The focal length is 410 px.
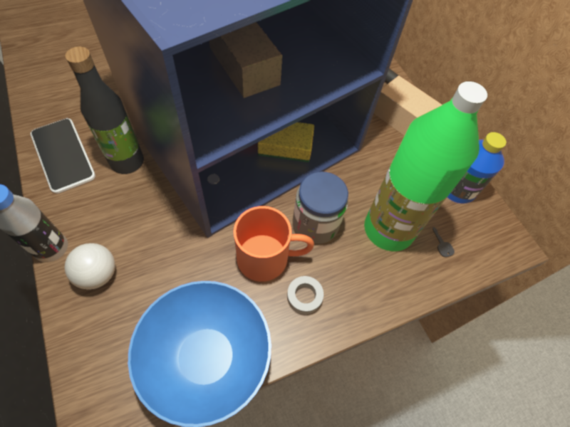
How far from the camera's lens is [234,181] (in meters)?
0.72

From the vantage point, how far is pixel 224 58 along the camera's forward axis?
1.899 feet

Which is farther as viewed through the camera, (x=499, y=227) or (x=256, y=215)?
(x=499, y=227)

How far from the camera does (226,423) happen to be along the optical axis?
1.34 metres

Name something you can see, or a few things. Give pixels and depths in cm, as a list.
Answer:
- bottle (105, 114): 60.1 cm
- sponge (289, 143): 72.3 cm
- jar (320, 206): 59.3 cm

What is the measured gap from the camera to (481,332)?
5.041ft

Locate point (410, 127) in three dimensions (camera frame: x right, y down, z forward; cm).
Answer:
(15.3, -10.4, 50.1)

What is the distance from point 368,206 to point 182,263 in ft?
1.07

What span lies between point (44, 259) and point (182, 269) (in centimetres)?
20.7

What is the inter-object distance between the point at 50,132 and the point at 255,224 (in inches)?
16.87

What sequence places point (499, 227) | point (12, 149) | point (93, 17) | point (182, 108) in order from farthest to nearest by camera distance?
point (12, 149), point (499, 227), point (93, 17), point (182, 108)

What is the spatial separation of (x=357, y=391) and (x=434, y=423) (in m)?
0.27

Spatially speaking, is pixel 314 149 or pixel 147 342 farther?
pixel 314 149

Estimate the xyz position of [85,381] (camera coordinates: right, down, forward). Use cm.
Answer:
(-27.1, 22.8, 55.9)

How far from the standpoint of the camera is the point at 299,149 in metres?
0.72

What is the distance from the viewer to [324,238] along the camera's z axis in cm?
65.7

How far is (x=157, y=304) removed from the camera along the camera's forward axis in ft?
1.83

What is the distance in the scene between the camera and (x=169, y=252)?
0.66m
